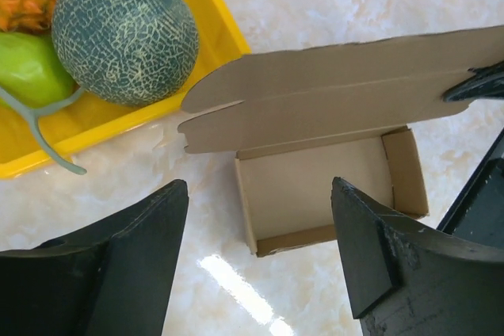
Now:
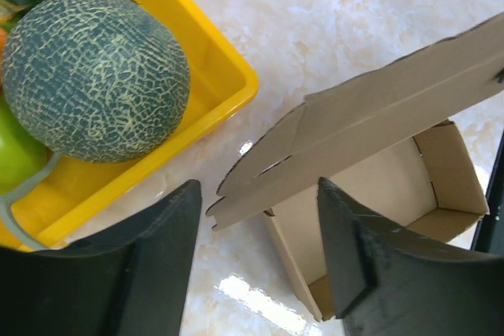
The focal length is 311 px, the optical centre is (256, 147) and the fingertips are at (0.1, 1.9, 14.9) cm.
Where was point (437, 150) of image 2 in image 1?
[398, 156]
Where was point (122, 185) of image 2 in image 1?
[123, 124]
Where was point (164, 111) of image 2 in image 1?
[168, 71]
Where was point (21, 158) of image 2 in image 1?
[53, 85]
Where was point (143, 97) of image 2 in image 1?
[153, 55]
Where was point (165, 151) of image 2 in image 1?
[164, 105]
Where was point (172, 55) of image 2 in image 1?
[184, 28]
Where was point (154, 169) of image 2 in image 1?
[153, 117]
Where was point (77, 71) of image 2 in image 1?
[107, 25]
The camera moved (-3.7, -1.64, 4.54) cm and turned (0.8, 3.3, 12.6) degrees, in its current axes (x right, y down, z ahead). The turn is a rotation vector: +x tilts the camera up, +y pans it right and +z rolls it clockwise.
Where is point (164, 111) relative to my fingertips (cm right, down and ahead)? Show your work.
Same point in image 1: (168, 71)
Lens distortion: small
With the camera's turn undone = (168, 71) rotated by (-0.8, -3.3, -12.6) degrees = (134, 97)
Disparity in x = 134 - 164 = -30 px
Pixels from centre = 134 - 256 = -122 px
Depth = (focal length * move right - pixels from centre * move ahead) / disparity = (311 * (-3.7) - (-122) * 4.54) / (-30) = (-1150.7 - (-553.88)) / (-30) = -596.82 / (-30) = 19.9 cm
Right of the camera = (x - centre x) * depth / focal length = (164 - 256) * 19.9 / 311 = -5.9 cm
Down from the camera = (y - centre y) * depth / focal length = (111 - 147) * 19.9 / 311 = -2.3 cm
From the fingertips = (right, down, depth) - fingertips = (-5.9, -2.3, 19.9) - (0.1, 1.9, 14.9) = (-6.0, -4.2, 5.0) cm
Would the fingertips close on that exact spot? no
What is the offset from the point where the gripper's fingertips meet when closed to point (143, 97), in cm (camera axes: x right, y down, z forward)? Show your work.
Same point in image 1: (153, 55)
Lens distortion: small
With the camera's turn undone = (153, 55) rotated by (-0.8, -3.3, -12.6) degrees = (116, 85)
Disparity in x = 116 - 143 = -27 px
Pixels from centre = 116 - 256 = -140 px
Depth = (focal length * move right - pixels from centre * move ahead) / disparity = (311 * (-3.7) - (-140) * 4.54) / (-27) = (-1150.7 - (-635.6)) / (-27) = -515.1 / (-27) = 19.1 cm
Right of the camera = (x - centre x) * depth / focal length = (143 - 256) * 19.1 / 311 = -6.9 cm
Down from the camera = (y - centre y) * depth / focal length = (97 - 147) * 19.1 / 311 = -3.1 cm
From the fingertips = (right, down, depth) - fingertips = (-6.9, -3.1, 19.1) - (0.1, 1.9, 14.9) = (-7.0, -5.0, 4.2) cm
Would the fingertips close on that exact spot? no
